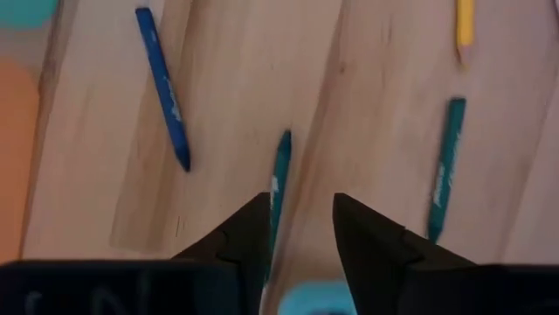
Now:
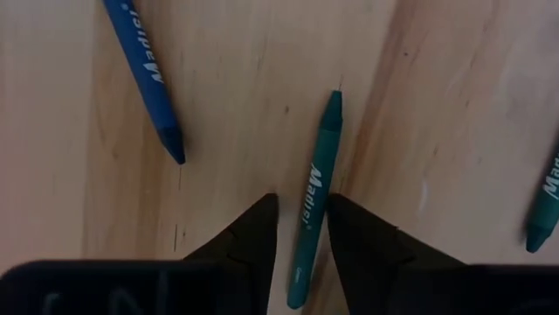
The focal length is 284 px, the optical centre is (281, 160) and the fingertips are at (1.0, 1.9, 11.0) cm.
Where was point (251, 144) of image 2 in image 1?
[234, 161]
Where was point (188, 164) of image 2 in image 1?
[191, 174]
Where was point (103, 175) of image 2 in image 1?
[135, 181]
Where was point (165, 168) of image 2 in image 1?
[176, 176]
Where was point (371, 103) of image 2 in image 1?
[311, 138]
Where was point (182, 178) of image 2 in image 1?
[187, 184]
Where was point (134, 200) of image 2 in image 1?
[153, 199]
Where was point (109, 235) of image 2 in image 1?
[131, 226]
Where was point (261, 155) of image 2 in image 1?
[240, 168]
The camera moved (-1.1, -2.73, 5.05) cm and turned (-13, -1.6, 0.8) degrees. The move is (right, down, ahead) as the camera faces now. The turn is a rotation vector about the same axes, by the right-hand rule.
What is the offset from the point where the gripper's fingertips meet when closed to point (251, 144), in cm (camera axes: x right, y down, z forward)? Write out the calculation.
In image 1: (234, 161)
Lens distortion: small
With the camera's turn undone = (234, 161) rotated by (13, 1.6, -0.8) degrees = (241, 96)
Shift in y = 96 - 144 = -48 px
Pixels from centre = 96 - 160 = -64 px
Depth = (focal length * move down - pixels from centre * move ahead) / shift = (284 * (-2.73) - (-64) * 5.05) / (-48) = (-775.32 - (-323.2)) / (-48) = -452.12 / (-48) = 9.4 cm
Right of the camera = (x - centre x) * depth / focal length = (251 - 281) * 9.4 / 284 = -1.0 cm
Down from the camera = (y - centre y) * depth / focal length = (144 - 160) * 9.4 / 284 = -0.5 cm
Offset = (right, down, depth) - fingertips = (-1.0, -0.5, 9.4) - (1.0, 1.9, 11.0) = (-2.0, -2.4, -1.6) cm
Would the fingertips close on that exact spot? no
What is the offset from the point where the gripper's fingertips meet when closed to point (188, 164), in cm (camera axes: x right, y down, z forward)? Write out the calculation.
In image 1: (191, 174)
Lens distortion: small
With the camera's turn undone = (191, 174) rotated by (13, 1.6, -0.8) degrees = (198, 110)
Shift in y = 110 - 164 = -54 px
Pixels from centre = 110 - 160 = -50 px
Depth = (focal length * move down - pixels from centre * move ahead) / shift = (284 * (-2.73) - (-50) * 5.05) / (-54) = (-775.32 - (-252.5)) / (-54) = -522.82 / (-54) = 9.7 cm
Right of the camera = (x - centre x) * depth / focal length = (188 - 281) * 9.7 / 284 = -3.2 cm
Down from the camera = (y - centre y) * depth / focal length = (164 - 160) * 9.7 / 284 = 0.1 cm
Offset = (right, down, depth) - fingertips = (-3.2, 0.1, 9.7) - (1.0, 1.9, 11.0) = (-4.2, -1.8, -1.3) cm
Would the fingertips close on that exact spot? no
